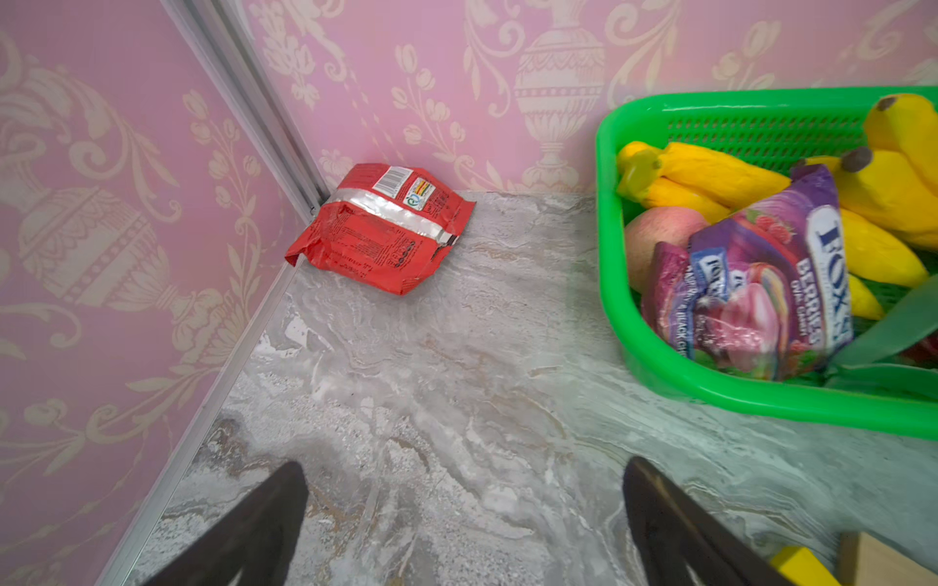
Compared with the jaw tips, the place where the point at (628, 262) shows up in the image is higher.
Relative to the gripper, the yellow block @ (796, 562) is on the right.
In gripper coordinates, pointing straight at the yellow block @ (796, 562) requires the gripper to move down.
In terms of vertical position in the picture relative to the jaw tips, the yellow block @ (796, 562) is further down.
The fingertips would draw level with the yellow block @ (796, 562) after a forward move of 33 mm.
